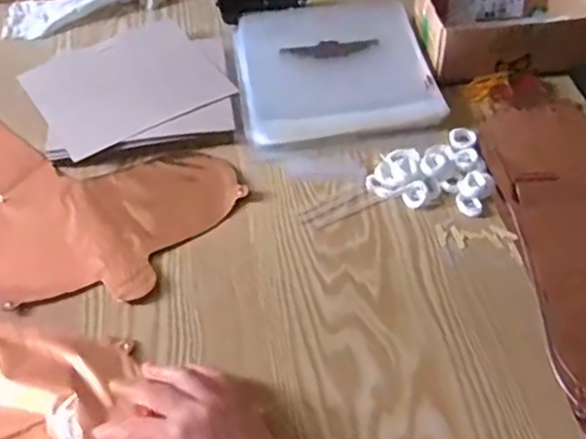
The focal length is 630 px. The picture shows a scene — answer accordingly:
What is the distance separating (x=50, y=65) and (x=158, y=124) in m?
0.167

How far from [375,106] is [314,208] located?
0.509 ft

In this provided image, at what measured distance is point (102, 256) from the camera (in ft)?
1.963

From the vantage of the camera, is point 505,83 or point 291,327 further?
point 505,83

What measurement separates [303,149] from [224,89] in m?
0.121

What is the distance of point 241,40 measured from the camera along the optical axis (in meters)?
0.784

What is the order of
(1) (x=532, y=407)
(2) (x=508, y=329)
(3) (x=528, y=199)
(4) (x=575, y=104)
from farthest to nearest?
(4) (x=575, y=104), (3) (x=528, y=199), (2) (x=508, y=329), (1) (x=532, y=407)

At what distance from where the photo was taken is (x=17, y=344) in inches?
21.26

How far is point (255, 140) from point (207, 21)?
0.709 ft

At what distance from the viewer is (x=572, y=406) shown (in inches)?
19.19

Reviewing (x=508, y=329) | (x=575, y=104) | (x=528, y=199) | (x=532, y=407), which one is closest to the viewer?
(x=532, y=407)

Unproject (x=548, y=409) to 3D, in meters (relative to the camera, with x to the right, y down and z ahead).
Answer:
(0.205, 0.152, 0.485)

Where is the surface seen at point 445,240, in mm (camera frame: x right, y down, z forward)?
(149, 20, 605)

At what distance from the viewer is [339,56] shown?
2.497 ft

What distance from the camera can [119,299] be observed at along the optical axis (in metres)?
0.568

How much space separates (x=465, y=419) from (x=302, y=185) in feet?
0.943

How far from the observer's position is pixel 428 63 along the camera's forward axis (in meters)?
0.749

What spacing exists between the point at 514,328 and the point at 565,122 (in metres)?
0.279

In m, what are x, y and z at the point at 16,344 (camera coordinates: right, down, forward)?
(-0.233, 0.107, 0.540)

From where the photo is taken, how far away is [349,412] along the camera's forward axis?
49.3 centimetres

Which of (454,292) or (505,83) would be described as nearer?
(454,292)

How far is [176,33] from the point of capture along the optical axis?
799 mm

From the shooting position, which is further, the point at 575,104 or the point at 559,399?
the point at 575,104
